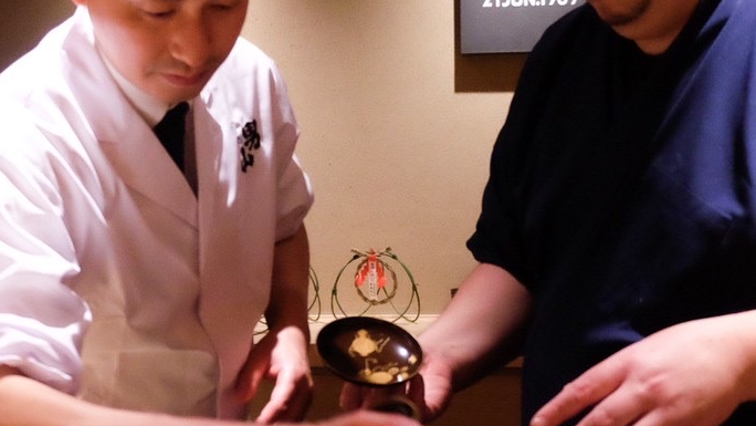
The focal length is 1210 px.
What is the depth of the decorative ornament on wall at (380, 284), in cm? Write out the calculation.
Endpoints: (328, 290), (419, 290)
Real size ≈ 28.8 cm
Size in pixels = 419 - 328 = 91 px
Depth = focal length * real size / size in pixels = 1210 * 28.8 / 91 = 382.9 cm
